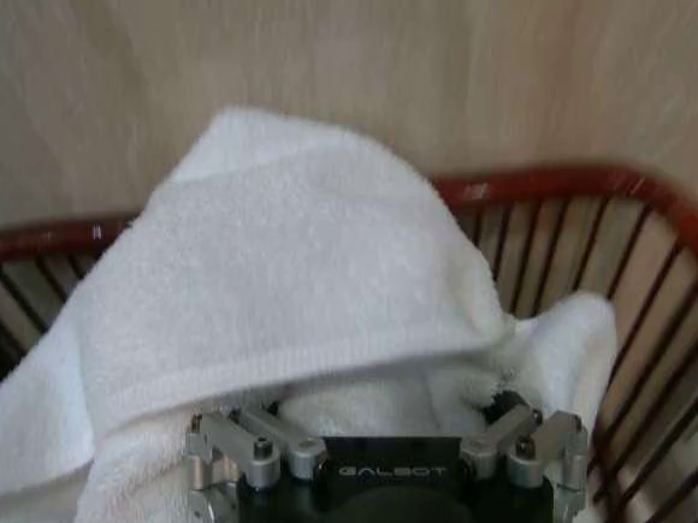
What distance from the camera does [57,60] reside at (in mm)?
187

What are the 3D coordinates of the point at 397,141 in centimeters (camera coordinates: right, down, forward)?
(2.7, -5.0, 21.3)

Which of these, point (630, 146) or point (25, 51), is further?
point (630, 146)

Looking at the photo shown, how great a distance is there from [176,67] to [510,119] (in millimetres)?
174

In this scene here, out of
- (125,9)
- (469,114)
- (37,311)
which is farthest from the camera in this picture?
(37,311)

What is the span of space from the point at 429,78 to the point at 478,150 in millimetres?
45

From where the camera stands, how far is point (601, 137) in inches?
8.57

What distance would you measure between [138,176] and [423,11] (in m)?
0.165

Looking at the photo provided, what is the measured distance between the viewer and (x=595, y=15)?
187 millimetres

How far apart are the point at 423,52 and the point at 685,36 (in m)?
0.136

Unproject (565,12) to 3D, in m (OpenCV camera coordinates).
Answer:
(0.106, -0.091, 0.186)

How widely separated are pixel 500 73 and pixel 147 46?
174mm

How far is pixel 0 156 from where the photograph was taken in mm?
210

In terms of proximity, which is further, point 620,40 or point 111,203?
point 111,203

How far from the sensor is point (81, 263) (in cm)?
23.5

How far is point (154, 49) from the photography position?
18.6 centimetres

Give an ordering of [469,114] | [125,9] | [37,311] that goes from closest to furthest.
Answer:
1. [125,9]
2. [469,114]
3. [37,311]

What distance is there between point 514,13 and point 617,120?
8.3cm

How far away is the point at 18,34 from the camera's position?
180 millimetres

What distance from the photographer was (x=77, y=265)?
235mm

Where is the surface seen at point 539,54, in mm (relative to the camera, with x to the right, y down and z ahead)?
(98, -79, 195)

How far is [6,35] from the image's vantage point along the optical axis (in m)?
0.180
